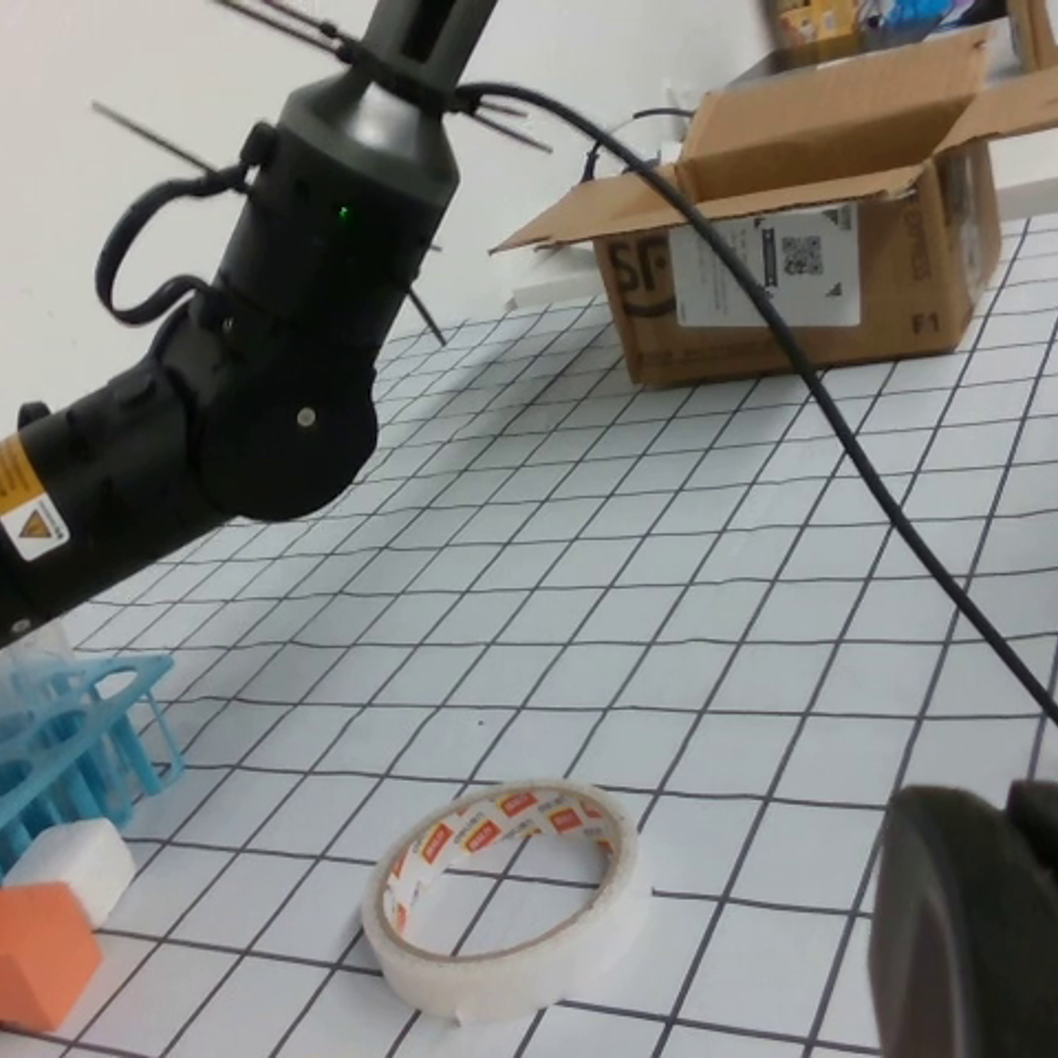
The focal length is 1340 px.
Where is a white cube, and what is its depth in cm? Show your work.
Pixel: (80, 867)
Edges: (35, 842), (126, 885)
Size in the image = √((126 − 35)² + (885 − 842)²) = 101 px
Real size ≈ 3.8 cm
Depth = focal length × real size / size in the image = 1340 × 3.8 / 101 = 50.4 cm
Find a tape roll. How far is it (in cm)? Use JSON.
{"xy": [508, 893], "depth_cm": 45.1}
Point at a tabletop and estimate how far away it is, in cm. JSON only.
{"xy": [642, 598], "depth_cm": 60.7}
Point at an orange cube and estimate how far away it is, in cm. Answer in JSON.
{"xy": [16, 962], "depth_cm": 44.4}
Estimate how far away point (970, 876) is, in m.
0.094
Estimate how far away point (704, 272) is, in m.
0.783
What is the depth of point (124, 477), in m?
0.441
